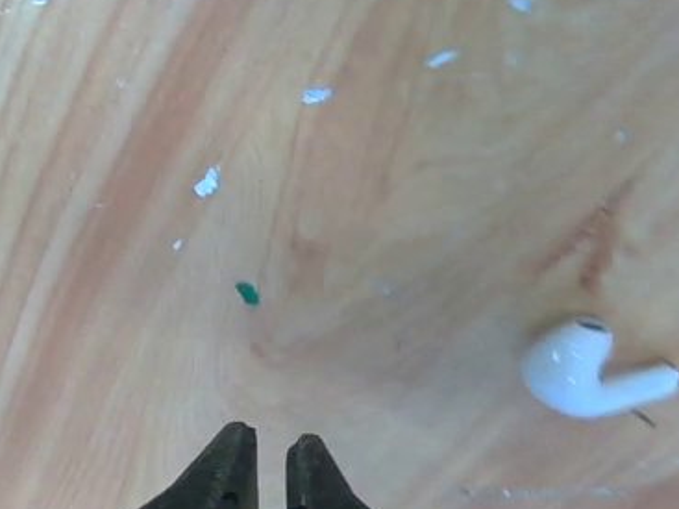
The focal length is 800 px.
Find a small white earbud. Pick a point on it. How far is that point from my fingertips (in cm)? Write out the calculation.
Where the fingertips would meet: at (269, 449), depth ≈ 14.9 cm
Small white earbud: at (589, 372), depth ≈ 15.4 cm
Forward = object depth − fingertip depth = 15.4 − 14.9 = 0.5 cm
Right of the fingertips ≈ 6.2 cm
Down from the fingertips ≈ -1.4 cm
Distance = √(forward² + right² + down²) = √(0.5² + 6.2² + (-1.4)²) = 6.4 cm
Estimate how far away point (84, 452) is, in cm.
20.0
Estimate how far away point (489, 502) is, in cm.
19.2
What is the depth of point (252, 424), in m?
0.186
